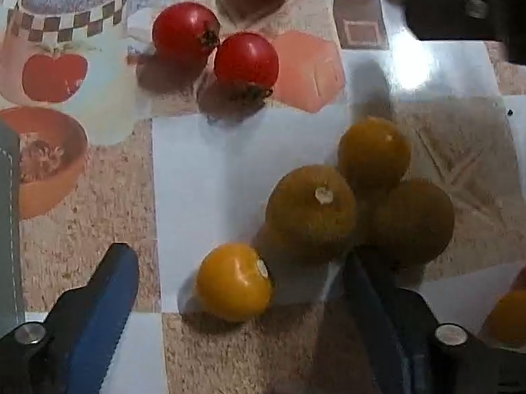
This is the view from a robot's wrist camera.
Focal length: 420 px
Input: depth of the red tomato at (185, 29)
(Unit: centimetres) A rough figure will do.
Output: 13
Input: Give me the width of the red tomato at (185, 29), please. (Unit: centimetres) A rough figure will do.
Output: 2
